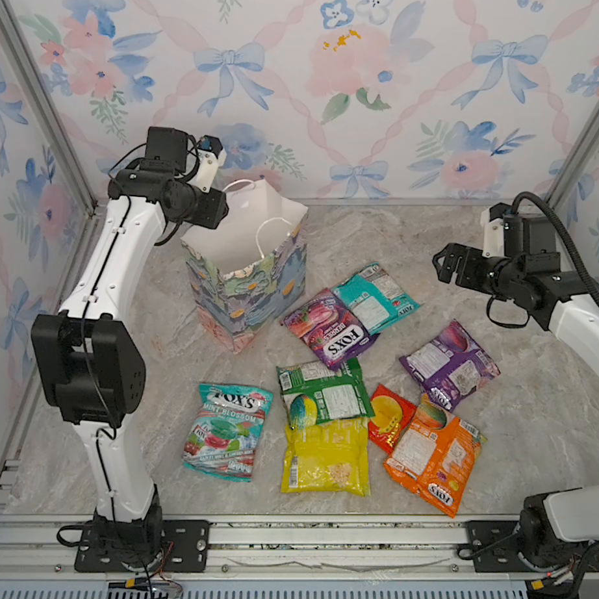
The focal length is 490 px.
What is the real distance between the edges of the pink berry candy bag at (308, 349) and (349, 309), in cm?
12.5
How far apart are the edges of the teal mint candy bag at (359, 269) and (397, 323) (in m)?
0.151
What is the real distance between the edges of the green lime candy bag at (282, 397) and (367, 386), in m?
0.163
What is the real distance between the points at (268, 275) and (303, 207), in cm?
13.7
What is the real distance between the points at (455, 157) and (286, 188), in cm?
42.0
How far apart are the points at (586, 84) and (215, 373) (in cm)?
97.0
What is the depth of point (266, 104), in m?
1.065
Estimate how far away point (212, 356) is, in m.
0.961
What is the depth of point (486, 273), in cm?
75.0
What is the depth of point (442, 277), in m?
0.793
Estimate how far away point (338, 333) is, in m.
0.973
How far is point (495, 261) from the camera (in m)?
0.751
